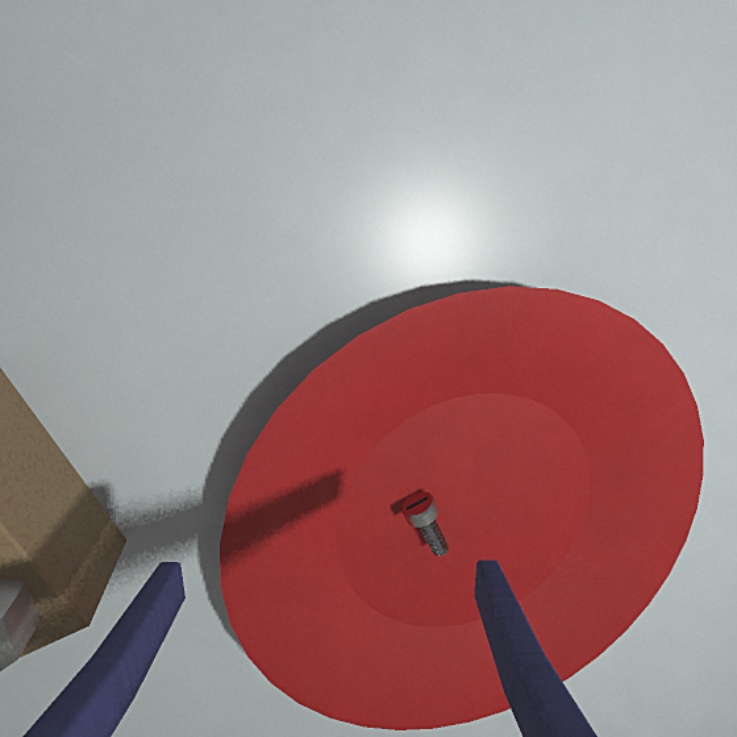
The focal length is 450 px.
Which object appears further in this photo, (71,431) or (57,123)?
(71,431)

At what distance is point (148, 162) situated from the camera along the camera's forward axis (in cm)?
14.3

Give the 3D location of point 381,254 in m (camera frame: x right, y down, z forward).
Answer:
(0.005, -0.043, 0.168)

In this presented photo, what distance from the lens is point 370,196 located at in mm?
161

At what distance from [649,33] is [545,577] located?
242 millimetres

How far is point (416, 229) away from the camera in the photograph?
168 mm

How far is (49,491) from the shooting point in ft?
0.49

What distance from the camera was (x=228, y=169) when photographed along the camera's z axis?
0.487 feet

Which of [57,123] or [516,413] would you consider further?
[516,413]

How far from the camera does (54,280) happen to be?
0.15m

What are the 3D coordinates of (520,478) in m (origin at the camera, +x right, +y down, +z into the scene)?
(0.071, 0.051, 0.210)

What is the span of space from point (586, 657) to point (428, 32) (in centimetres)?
29.3

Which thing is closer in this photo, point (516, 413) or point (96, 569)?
point (96, 569)

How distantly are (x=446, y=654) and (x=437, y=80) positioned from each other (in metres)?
0.26

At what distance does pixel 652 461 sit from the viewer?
0.21 meters

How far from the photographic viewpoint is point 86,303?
0.15m

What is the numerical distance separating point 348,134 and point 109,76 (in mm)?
73
